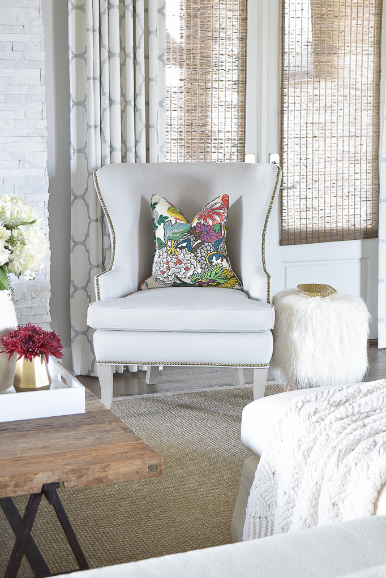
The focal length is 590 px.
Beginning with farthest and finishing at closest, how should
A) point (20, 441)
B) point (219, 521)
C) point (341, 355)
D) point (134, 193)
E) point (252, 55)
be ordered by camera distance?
1. point (252, 55)
2. point (134, 193)
3. point (341, 355)
4. point (219, 521)
5. point (20, 441)

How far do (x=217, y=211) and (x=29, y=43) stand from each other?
1287 mm

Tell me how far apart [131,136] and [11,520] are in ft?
7.50

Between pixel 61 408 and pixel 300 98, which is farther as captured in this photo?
pixel 300 98

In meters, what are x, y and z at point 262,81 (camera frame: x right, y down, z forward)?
(0.42, -1.25, 3.55)

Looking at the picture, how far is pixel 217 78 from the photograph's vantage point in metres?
3.53

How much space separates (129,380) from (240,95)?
1828 millimetres

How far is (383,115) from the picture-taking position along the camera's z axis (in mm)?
3855

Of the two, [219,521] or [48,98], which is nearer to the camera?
[219,521]

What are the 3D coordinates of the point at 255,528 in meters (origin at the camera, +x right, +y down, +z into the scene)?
(0.14, 0.53, 1.32)

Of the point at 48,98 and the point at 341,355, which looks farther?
the point at 48,98

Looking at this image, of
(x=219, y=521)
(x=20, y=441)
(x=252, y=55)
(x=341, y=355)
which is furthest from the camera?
(x=252, y=55)

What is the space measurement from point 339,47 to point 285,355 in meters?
2.24

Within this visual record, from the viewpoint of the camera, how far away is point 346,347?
245 centimetres

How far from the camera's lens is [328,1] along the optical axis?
363 cm

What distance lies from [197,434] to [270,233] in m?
1.67

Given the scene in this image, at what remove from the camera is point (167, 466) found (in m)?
2.09

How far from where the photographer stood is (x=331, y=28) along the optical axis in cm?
366

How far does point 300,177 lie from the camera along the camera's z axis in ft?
12.3

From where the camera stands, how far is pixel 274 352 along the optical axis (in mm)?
2555

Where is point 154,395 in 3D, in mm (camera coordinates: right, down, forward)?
(-190, 524, 2912)

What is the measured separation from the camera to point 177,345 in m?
2.45

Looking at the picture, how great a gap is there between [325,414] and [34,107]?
7.82 feet
